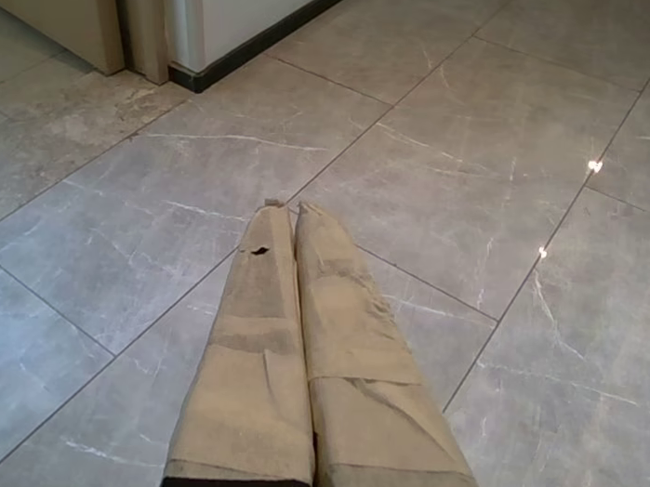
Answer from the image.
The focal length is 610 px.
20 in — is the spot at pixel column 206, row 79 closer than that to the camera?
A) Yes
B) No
B
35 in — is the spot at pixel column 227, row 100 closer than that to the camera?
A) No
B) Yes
A
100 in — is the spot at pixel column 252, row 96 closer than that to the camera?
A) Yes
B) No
A
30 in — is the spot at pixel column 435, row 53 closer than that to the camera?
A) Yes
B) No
B
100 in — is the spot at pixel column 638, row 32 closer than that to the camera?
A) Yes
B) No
A
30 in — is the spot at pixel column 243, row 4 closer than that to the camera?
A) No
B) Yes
A
